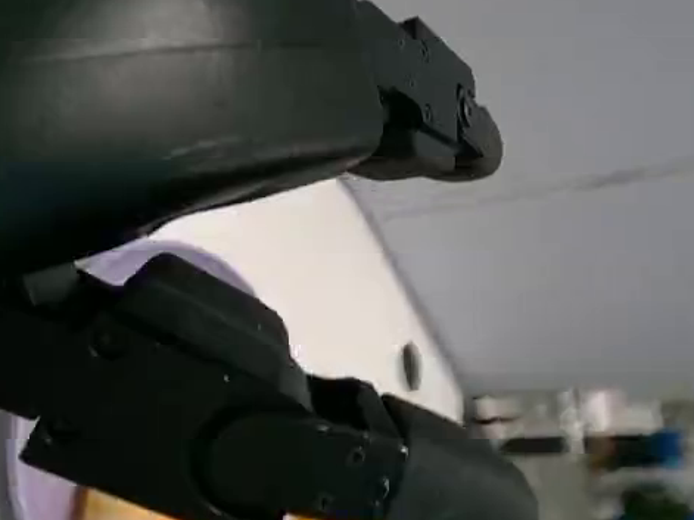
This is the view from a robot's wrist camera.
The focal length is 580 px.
farther from camera: point (494, 342) than point (370, 264)?
(A) Yes (B) No
A
farther from camera: point (348, 363) than point (408, 364)?
(A) No (B) Yes
A
farther from camera: point (417, 198) than point (416, 342)?
(A) No (B) Yes
A
how far away is point (363, 245) from the camera in this shot
(A) 591 mm (B) 1032 mm (C) 1802 mm (D) 3146 mm
A
I need the actual distance from point (370, 264) to point (348, 363), not the on-screen one.
(A) 27 mm (B) 13 mm (C) 122 mm (D) 57 mm
C
